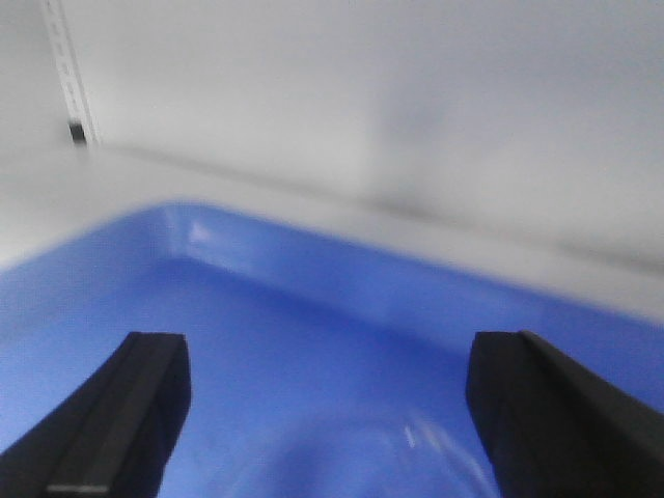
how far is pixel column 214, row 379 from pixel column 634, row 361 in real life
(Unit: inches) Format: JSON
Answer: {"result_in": 7.5}
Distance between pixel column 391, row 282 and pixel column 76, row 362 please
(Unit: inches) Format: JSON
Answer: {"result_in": 6.6}
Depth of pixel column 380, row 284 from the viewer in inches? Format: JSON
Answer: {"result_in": 11.1}
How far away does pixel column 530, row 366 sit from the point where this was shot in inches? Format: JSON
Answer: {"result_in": 3.6}
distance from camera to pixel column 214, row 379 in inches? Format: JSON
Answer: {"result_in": 9.7}
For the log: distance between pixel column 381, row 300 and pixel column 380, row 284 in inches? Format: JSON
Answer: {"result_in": 0.3}
